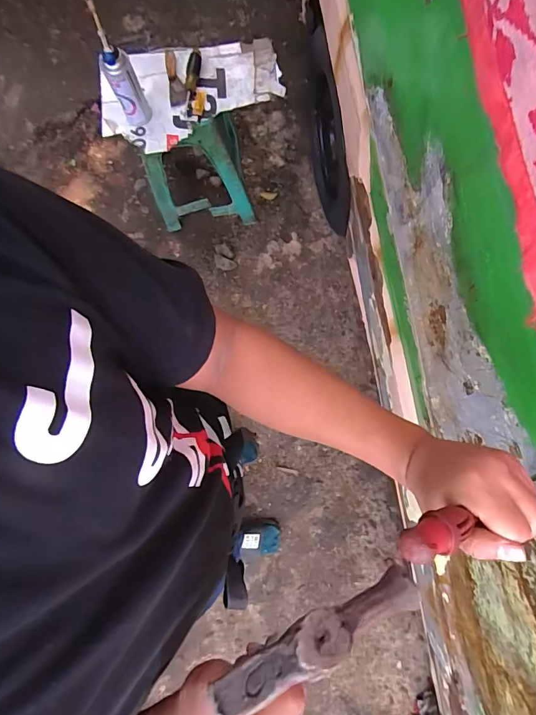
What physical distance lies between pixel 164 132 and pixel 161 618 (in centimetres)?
104.3

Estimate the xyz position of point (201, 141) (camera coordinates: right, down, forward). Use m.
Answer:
(-0.169, -0.550, 1.041)

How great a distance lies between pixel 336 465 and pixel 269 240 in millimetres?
806

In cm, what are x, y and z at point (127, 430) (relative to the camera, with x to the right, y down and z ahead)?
(-8.4, 4.3, 24.7)

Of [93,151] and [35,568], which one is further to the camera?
[93,151]

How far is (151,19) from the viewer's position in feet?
4.719

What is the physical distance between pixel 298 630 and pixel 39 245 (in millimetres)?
226

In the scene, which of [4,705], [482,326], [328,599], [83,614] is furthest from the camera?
[328,599]

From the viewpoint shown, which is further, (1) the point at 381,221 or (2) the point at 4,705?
(1) the point at 381,221

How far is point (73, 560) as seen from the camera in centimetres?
21.3

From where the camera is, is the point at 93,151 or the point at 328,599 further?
the point at 93,151

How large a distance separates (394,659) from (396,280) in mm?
1198

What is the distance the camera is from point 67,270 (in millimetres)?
230

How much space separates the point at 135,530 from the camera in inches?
10.35

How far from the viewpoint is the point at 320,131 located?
127.3 cm

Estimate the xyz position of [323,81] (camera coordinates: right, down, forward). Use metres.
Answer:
(0.161, -0.798, 1.175)

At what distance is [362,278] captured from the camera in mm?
945

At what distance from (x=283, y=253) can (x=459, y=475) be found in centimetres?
122.8

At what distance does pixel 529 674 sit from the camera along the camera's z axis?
0.497 metres

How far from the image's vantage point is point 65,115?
57.65 inches

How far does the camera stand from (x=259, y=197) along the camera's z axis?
4.714 ft

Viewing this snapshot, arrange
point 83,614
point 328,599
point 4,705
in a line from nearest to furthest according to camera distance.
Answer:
point 4,705, point 83,614, point 328,599

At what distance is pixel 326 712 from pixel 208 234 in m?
1.582
